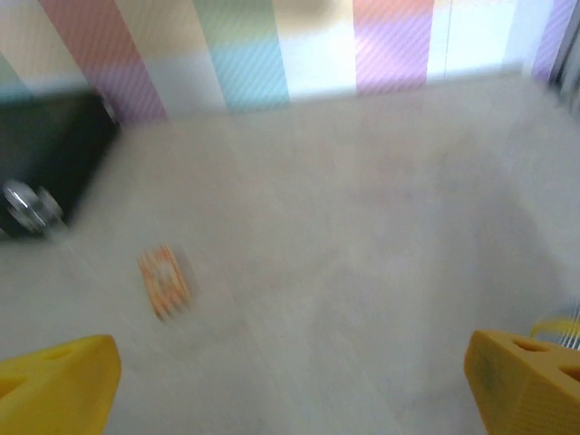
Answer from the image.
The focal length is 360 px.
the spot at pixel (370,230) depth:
30.7 centimeters
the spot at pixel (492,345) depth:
8.2 centimeters
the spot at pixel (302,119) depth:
43.7 centimeters
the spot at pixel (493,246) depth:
27.7 centimeters
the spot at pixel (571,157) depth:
32.6 centimeters
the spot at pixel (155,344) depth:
26.8 centimeters
